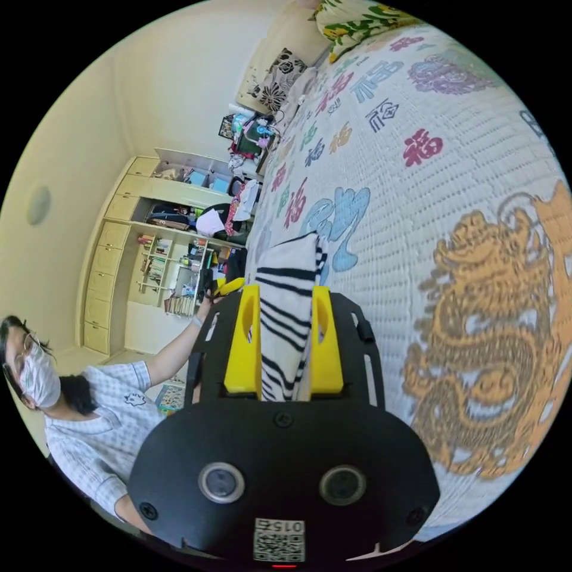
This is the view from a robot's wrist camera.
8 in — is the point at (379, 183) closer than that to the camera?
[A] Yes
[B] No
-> A
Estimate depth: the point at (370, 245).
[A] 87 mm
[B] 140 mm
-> B
